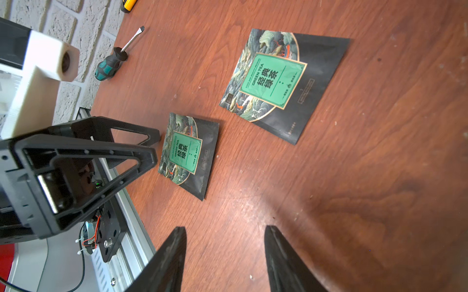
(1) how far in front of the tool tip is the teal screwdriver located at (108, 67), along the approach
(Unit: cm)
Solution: Something like 31.1 centimetres.
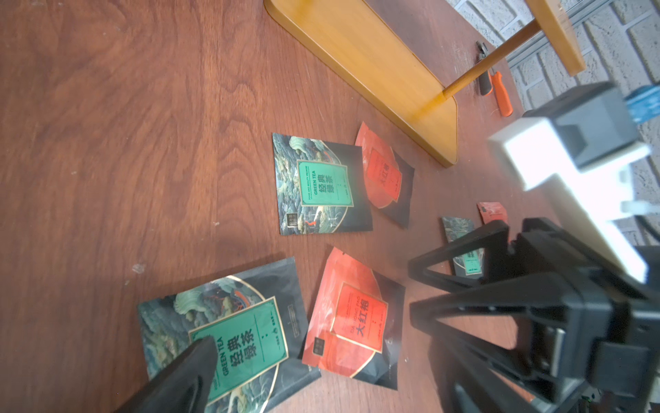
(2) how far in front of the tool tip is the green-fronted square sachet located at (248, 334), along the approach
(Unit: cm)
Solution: Something like 3.3 centimetres.
